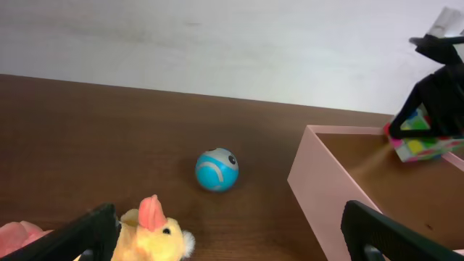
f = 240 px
Would the blue-striped ball at (216, 169) make it through a 0.03 m-wide passage?
No.

If you measured straight from the multicoloured cube at (417, 148) to the blue-striped ball at (216, 169) with a ruler, what would you get?
~0.250 m.

depth from camera for the blue-striped ball at (216, 169)
~0.297 m.

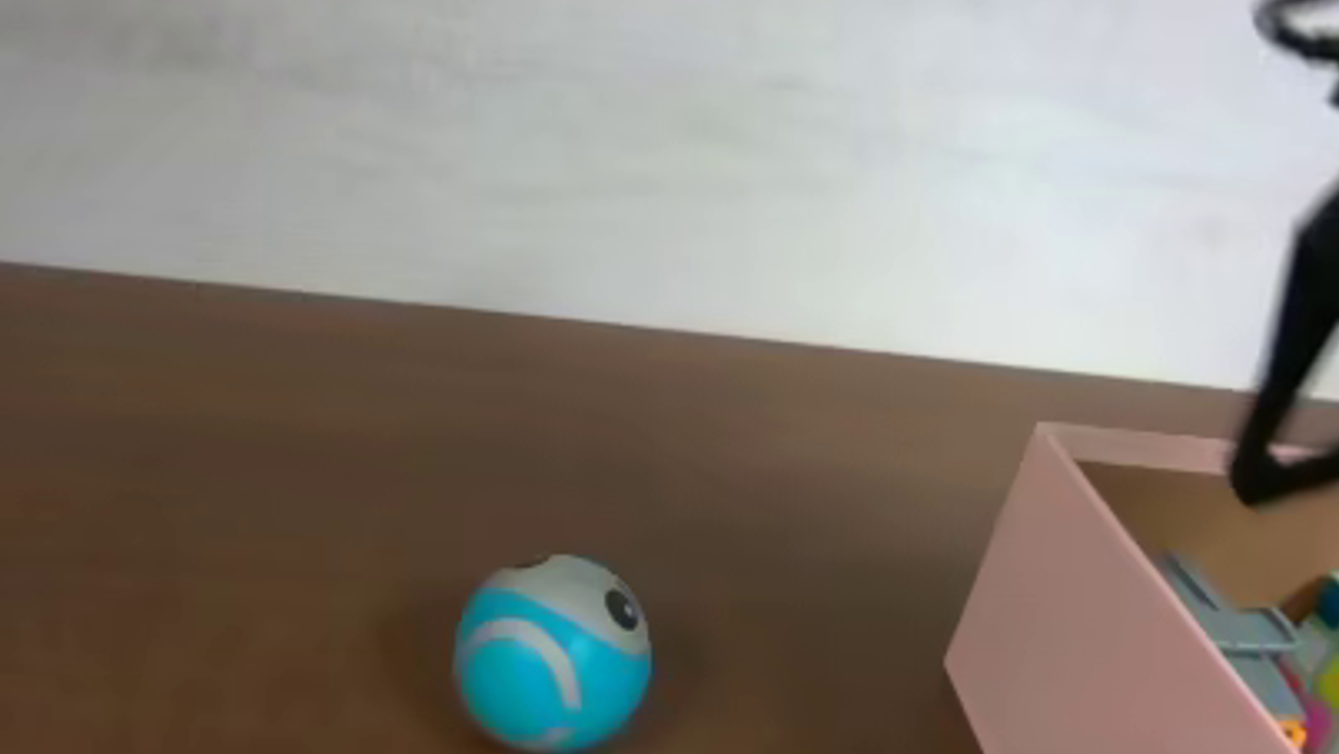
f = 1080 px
depth from camera for the blue-striped ball at (549, 659)
~0.297 m.

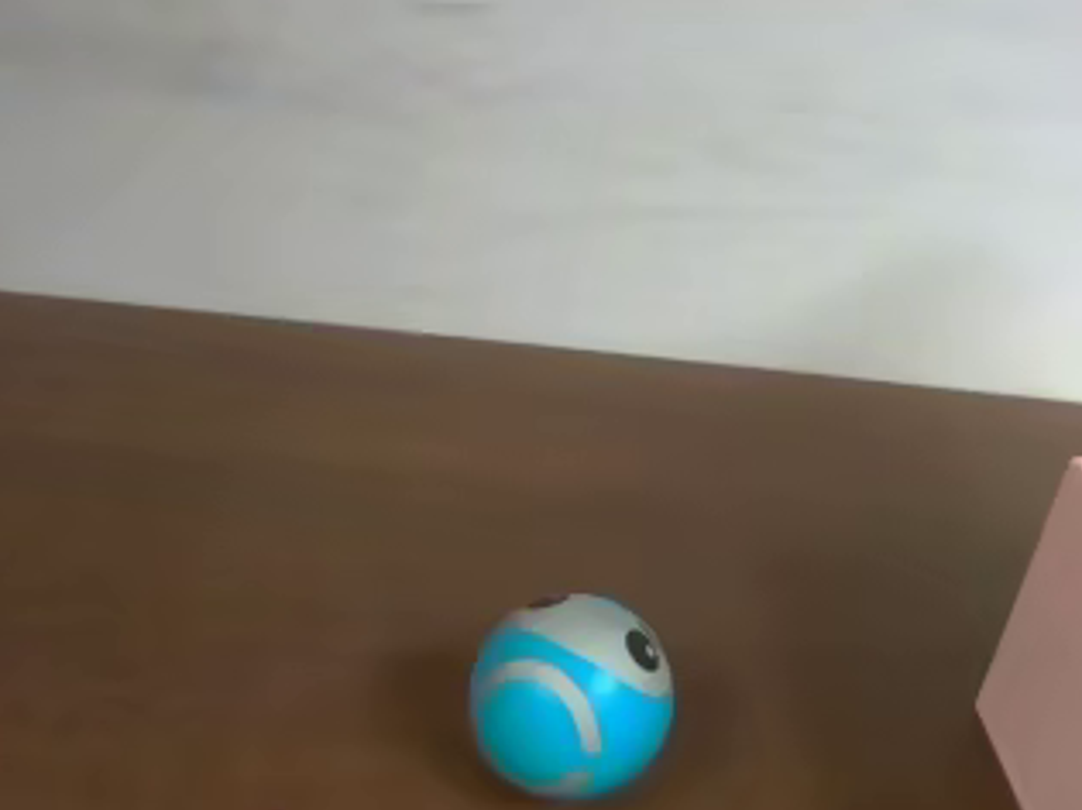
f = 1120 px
depth from camera for the blue-striped ball at (568, 667)
~0.298 m.

